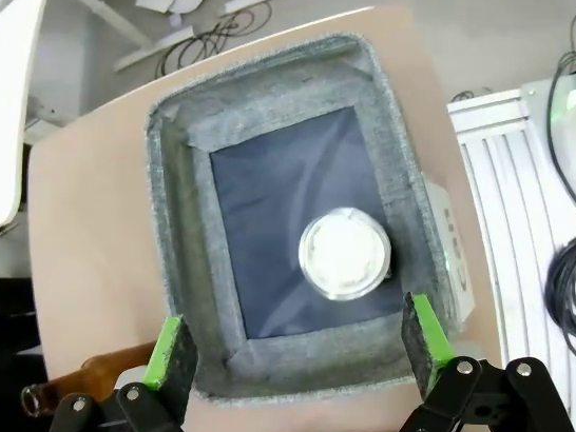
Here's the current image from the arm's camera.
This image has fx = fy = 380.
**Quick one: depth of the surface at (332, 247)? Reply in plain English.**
Somewhere near 226 mm.

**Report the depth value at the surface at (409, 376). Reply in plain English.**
Somewhere near 244 mm.

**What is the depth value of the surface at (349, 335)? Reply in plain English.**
The surface at (349, 335) sits about 335 mm away.

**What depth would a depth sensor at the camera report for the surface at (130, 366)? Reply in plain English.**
That's 318 mm.

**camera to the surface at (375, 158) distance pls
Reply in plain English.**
Its depth is about 348 mm.

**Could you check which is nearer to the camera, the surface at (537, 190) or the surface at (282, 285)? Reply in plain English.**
Should be the surface at (282, 285).

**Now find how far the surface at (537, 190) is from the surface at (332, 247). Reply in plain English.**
roughly 362 mm

